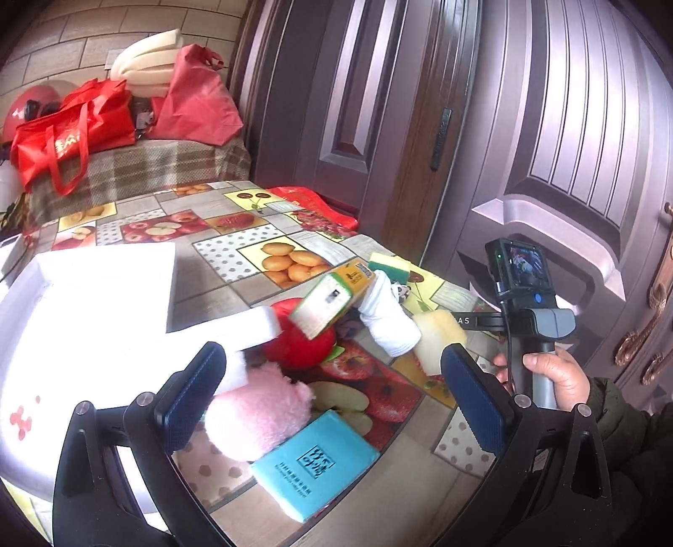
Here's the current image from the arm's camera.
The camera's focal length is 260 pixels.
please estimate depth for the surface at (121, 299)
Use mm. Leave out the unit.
230
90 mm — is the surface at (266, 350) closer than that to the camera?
no
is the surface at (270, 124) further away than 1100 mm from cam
no
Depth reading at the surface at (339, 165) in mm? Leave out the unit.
820
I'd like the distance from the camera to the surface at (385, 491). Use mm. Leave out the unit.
140
